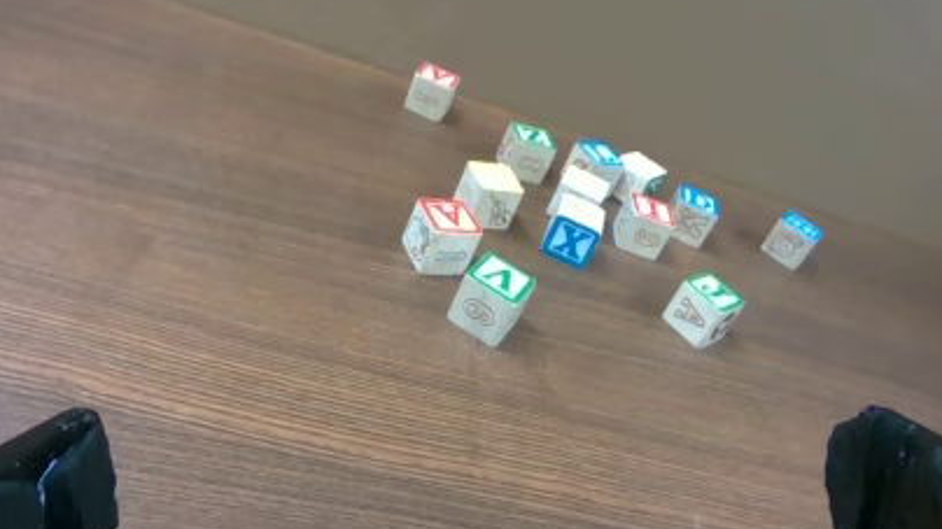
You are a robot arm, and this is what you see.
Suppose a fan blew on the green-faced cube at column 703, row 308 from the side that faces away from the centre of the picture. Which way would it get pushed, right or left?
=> left
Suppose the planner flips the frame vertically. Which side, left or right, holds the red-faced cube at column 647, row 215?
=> right
